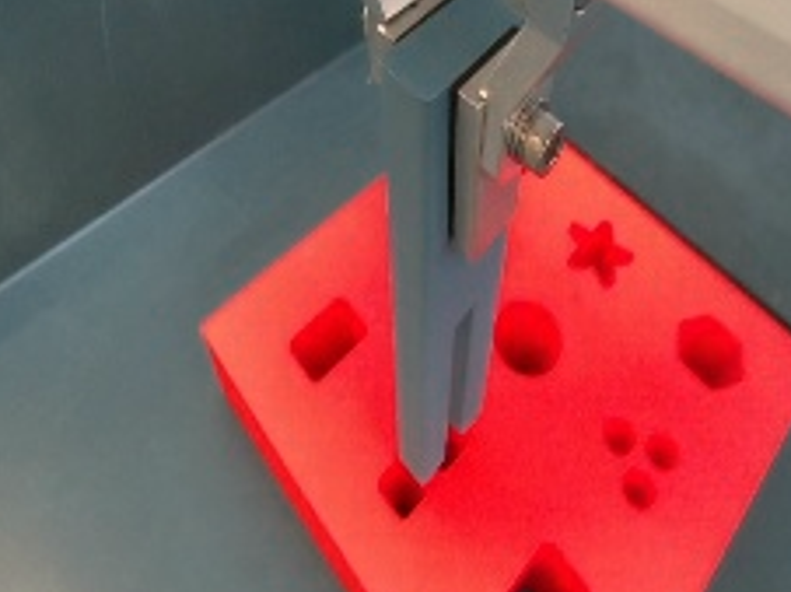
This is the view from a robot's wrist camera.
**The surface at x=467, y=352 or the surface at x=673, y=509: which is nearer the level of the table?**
The surface at x=673, y=509.

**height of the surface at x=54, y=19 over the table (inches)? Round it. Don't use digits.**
Four inches.

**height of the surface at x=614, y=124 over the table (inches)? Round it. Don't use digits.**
One inch.

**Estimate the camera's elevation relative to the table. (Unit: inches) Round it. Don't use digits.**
Eleven inches.

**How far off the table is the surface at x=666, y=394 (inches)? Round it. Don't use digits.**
Two inches.

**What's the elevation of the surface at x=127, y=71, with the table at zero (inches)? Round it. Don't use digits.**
Two inches.

